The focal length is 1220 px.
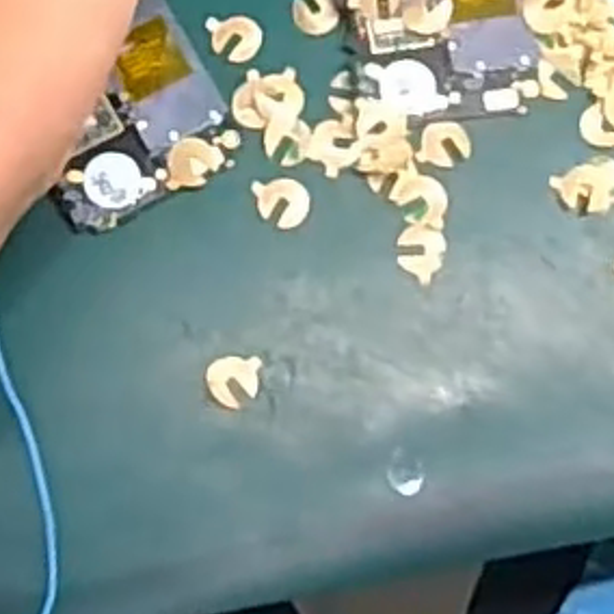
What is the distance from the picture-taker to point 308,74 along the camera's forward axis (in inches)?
17.09

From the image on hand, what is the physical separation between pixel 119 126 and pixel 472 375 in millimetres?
148

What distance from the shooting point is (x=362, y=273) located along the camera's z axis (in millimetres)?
424

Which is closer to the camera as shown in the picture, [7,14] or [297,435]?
[7,14]

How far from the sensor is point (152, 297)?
416mm

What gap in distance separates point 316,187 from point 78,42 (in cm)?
13.3

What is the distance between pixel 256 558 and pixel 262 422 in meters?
0.04

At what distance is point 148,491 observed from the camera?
0.41 metres

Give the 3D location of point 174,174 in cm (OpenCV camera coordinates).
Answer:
(-4.6, -4.6, 42.0)

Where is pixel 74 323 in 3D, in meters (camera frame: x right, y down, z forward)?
(-0.079, 0.006, 0.410)

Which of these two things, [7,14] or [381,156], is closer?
[7,14]

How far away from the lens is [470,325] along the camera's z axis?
16.78 inches

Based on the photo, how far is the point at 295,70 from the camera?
43.4cm

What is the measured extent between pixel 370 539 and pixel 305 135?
14.0cm

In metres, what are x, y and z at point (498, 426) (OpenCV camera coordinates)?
(0.064, 0.040, 0.422)

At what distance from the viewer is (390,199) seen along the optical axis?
42.9 cm

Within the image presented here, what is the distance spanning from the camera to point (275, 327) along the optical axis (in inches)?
16.46

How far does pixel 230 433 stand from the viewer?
1.356ft

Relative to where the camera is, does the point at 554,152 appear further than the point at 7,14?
Yes

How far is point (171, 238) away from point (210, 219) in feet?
0.05

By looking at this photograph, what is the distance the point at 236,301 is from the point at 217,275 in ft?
0.04
